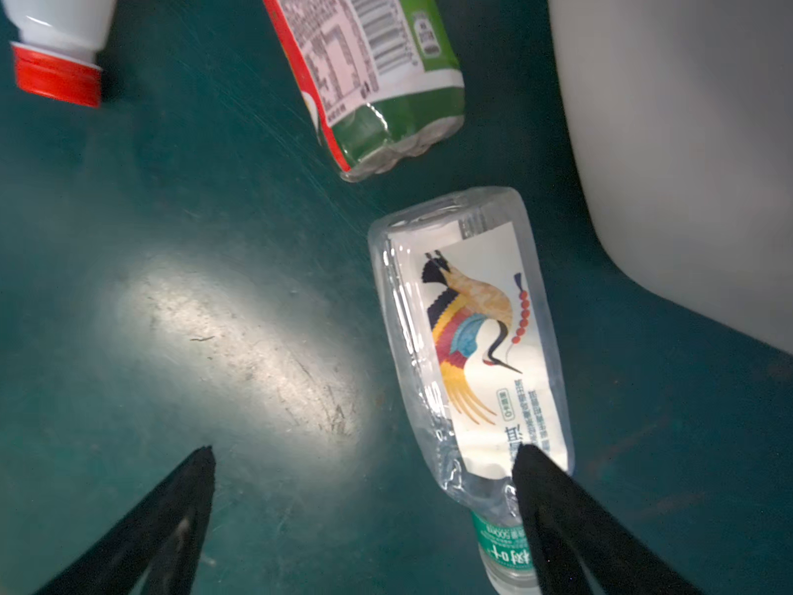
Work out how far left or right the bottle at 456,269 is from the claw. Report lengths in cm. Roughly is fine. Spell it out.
right by four centimetres
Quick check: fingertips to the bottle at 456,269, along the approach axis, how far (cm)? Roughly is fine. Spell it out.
four centimetres
